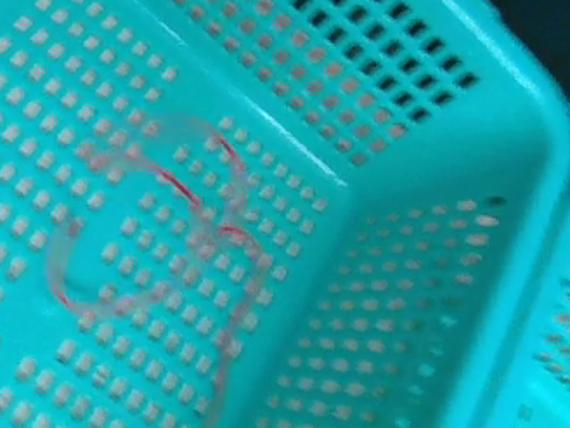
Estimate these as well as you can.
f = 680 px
Comparing pixel (x=375, y=156) and pixel (x=435, y=12), the smaller distance from the camera belongs to pixel (x=435, y=12).
Pixel (x=163, y=64) is at a depth of 324 mm.
The estimated depth of pixel (x=534, y=343) from the camera is 255 mm.
In camera coordinates, pixel (x=19, y=224) has a depth of 269 mm.
From the viewpoint of this photo, pixel (x=373, y=182) is 349 mm away.
